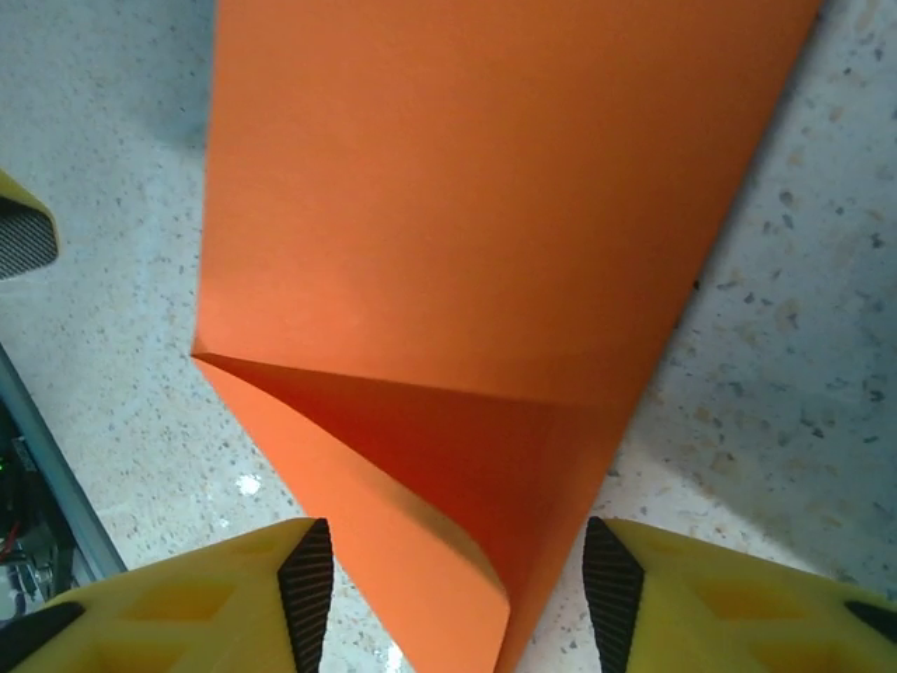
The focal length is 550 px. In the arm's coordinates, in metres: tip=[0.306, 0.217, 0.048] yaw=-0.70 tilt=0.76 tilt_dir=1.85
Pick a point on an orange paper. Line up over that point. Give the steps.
Orange paper: at (468, 196)
Going straight down, the gripper lands at: (552, 493)
Gap right in the picture ~ -0.012 m
Gap up in the picture ~ 0.062 m
Picture right, in the arm's axes = (cos(yaw), sin(yaw)) = (cos(-0.70), sin(-0.70)) = (0.765, -0.644)
Picture up, in the arm's axes = (-sin(yaw), cos(yaw)) = (0.644, 0.765)
Move = gap right * picture right + gap up * picture up = -0.012 * (0.765, -0.644) + 0.062 * (0.644, 0.765) = (0.031, 0.055) m
New position = tip + move = (0.306, 0.217) + (0.031, 0.055) = (0.337, 0.272) m
Distance to move = sqrt(0.031**2 + 0.055**2) = 0.063 m
Lined up before moving (within 0.02 m)? 0.063 >= 0.02, so no
